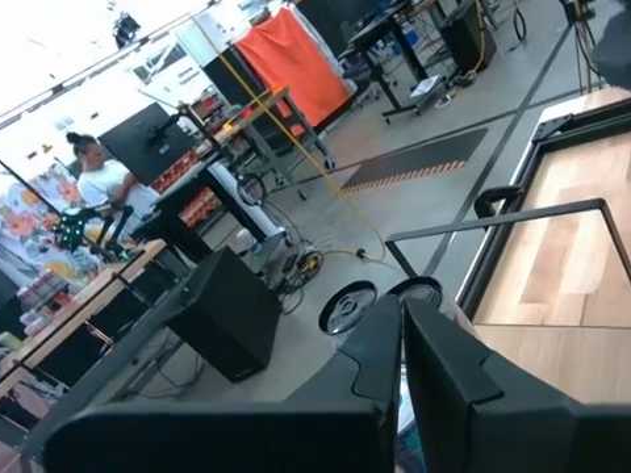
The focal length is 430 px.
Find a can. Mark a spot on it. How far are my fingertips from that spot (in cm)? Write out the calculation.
Where the fingertips would meet: pixel (402, 314), depth ≈ 11.0 cm
Can: pixel (349, 304), depth ≈ 33.2 cm
Ahead = object depth - fingertip depth = 33.2 - 11.0 = 22.2 cm
Right of the fingertips ≈ -2.1 cm
Down from the fingertips ≈ 3.0 cm
Distance = √(ahead² + right² + down²) = √(22.2² + (-2.1)² + 3.0²) = 22.5 cm
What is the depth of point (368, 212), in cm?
327.3
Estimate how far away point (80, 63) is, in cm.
418.6
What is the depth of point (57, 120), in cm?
397.5
